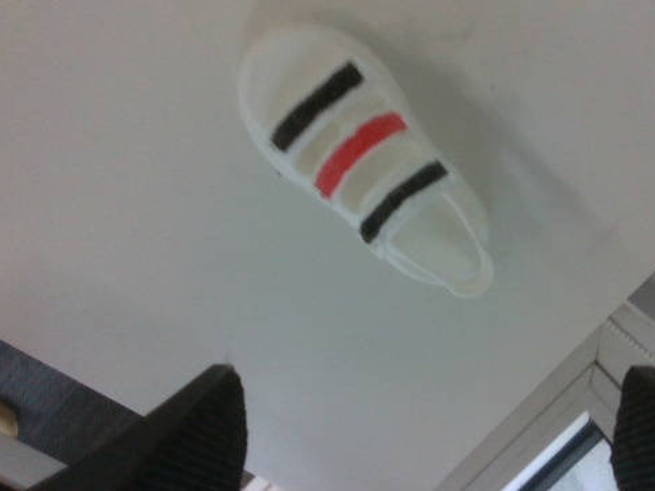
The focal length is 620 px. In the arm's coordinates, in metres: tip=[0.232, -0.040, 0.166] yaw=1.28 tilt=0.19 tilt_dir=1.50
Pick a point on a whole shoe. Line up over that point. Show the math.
Whole shoe: pixel (360, 172)
Going straight down, the gripper lands at: (360, 235)
Offset right in the image ≈ 0.000 m
Offset up in the image ≈ 0.023 m
Image right, in the arm's axes = (cos(yaw), sin(yaw)) = (cos(1.28), sin(1.28)) = (0.287, 0.958)
Image up, in the arm's axes = (-sin(yaw), cos(yaw)) = (-0.958, 0.287)
Move = offset right × image right + offset up × image up = 0.000 × (0.287, 0.958) + 0.023 × (-0.958, 0.287) = (-0.022, 0.007) m
New position = tip + move = (0.232, -0.040) + (-0.022, 0.007) = (0.210, -0.033) m
Distance to move = √((-0.022)² + 0.007²) = 0.023 m
Lined up before moving (within 0.02 m)? 0.023 ≥ 0.02, so no
